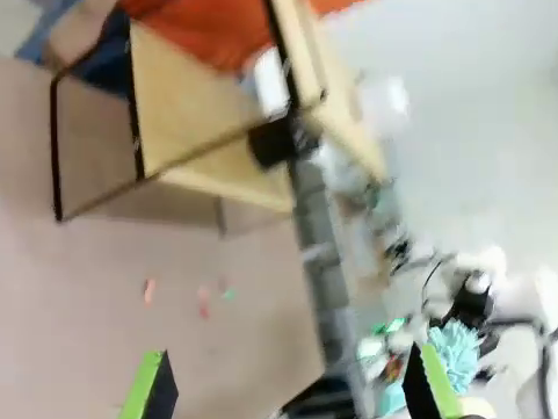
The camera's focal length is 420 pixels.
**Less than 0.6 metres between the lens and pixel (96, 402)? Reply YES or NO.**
YES

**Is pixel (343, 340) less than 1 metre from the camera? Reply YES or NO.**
NO

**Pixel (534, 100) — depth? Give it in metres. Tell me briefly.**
Maybe 3.1 metres.

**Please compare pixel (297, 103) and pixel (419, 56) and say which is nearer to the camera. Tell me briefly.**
Pixel (297, 103) is in front.

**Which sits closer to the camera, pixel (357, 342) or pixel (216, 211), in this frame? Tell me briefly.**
Pixel (216, 211) is nearer the lens.

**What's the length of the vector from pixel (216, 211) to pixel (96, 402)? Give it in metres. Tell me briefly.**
Somewhere around 0.5 metres.

